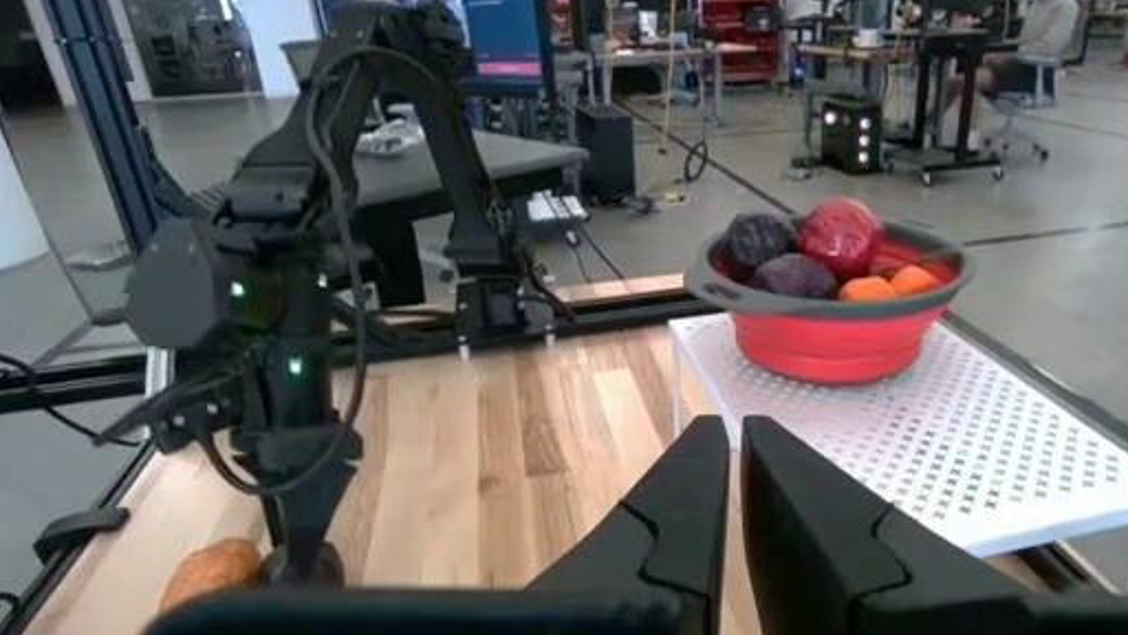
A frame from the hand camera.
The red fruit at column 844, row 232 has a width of 56 mm.
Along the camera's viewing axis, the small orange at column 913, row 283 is 497 mm out.
